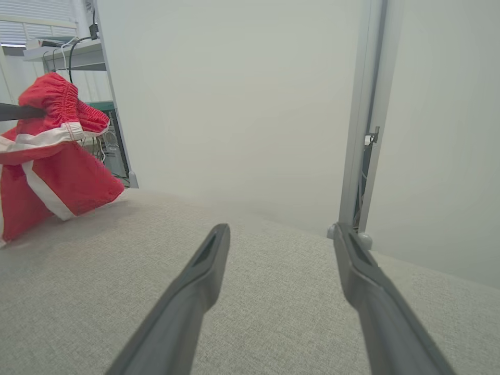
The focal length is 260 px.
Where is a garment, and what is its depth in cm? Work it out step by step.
Pixel: (49, 172)
Endpoints: (31, 85), (59, 218)
Size in the image = sqrt((59 - 31)^2 + (218 - 85)^2) = 136 px
True size: about 19.2 cm
Distance = focal length * true size / size in the image = 260 * 19.2 / 136 = 36.7 cm
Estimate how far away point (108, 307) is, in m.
0.241
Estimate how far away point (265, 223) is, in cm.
42.6
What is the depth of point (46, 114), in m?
0.323
